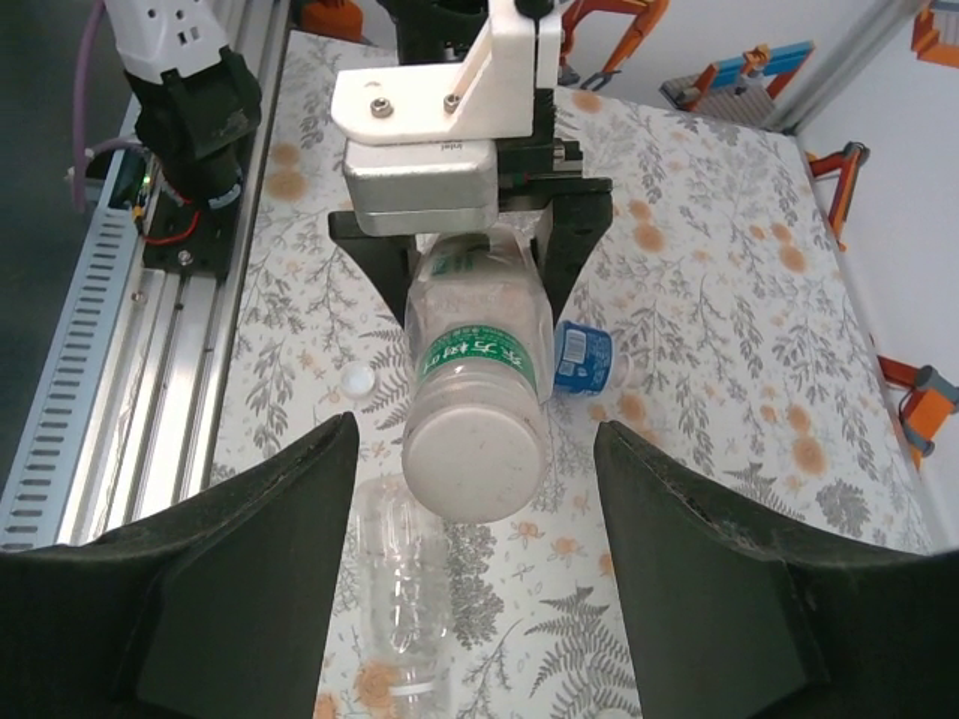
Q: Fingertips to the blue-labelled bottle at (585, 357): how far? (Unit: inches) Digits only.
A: 15.1
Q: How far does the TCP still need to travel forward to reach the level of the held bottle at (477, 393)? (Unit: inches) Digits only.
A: 0.6
